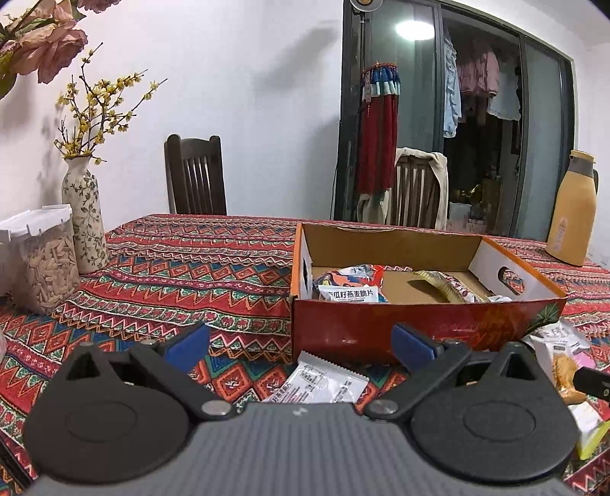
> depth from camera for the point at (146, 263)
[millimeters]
431 millimeters.
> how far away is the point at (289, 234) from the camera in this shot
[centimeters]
60.0 centimeters.
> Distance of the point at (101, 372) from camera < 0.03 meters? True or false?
False.
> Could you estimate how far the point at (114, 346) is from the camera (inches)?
9.3 inches.
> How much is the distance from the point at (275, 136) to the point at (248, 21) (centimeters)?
81.9 centimeters.
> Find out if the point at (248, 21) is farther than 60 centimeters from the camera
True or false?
True.
